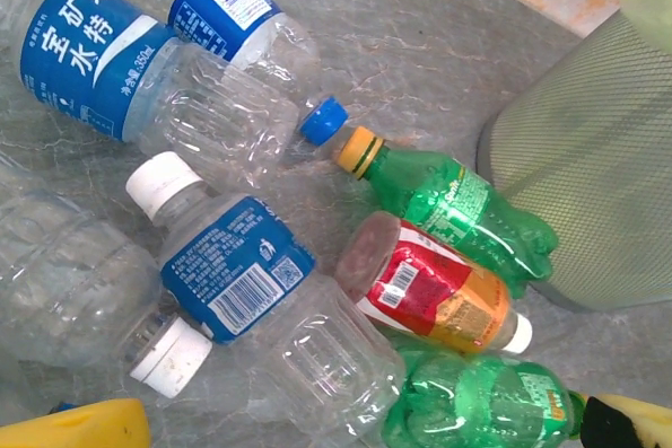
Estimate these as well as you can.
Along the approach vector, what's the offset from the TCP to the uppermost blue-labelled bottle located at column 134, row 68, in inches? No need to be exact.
6
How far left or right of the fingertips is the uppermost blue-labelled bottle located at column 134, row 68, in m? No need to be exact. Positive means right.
-0.10
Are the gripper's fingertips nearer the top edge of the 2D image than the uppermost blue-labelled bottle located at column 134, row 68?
no
